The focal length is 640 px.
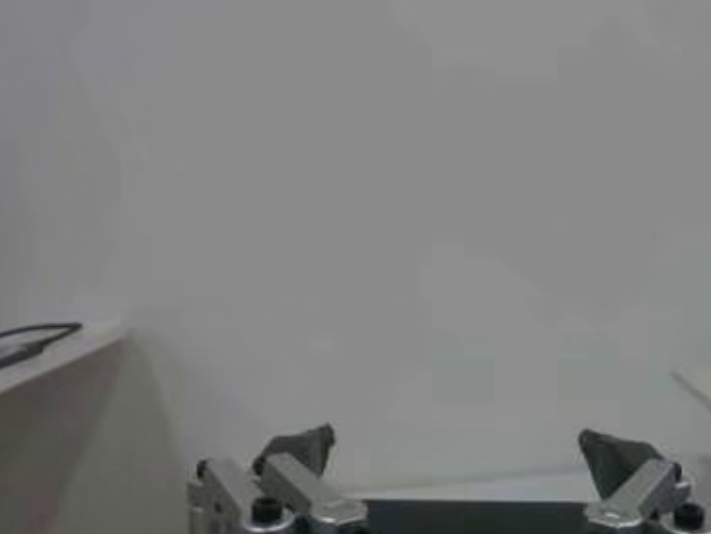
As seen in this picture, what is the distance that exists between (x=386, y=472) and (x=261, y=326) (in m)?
0.206

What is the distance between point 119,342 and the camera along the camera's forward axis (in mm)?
718

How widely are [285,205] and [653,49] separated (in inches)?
15.95

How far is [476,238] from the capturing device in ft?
2.142

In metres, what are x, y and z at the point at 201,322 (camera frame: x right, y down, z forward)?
(-0.160, 0.059, 0.704)

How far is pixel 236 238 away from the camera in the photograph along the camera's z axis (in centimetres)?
69.1

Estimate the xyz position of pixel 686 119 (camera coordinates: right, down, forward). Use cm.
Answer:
(33.4, -14.9, 61.2)

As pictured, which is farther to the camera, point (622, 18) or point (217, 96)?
point (217, 96)

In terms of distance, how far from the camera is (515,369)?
0.658 metres

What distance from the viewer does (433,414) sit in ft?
2.214

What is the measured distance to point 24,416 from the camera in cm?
74.1

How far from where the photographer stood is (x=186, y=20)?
68.1 cm

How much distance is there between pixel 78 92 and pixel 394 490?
53.0cm

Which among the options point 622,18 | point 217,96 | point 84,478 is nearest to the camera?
point 622,18

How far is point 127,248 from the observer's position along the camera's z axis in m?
0.709

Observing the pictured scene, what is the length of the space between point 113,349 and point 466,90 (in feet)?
1.514

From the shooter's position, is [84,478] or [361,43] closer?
[361,43]

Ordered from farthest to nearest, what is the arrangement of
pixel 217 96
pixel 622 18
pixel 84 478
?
pixel 84 478 → pixel 217 96 → pixel 622 18

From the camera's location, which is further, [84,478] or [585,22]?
[84,478]

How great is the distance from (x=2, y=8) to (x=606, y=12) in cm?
61.7

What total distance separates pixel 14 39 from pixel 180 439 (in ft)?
1.478

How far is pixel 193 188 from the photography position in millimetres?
693

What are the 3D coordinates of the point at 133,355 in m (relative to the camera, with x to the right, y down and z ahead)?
(-0.235, 0.096, 0.718)
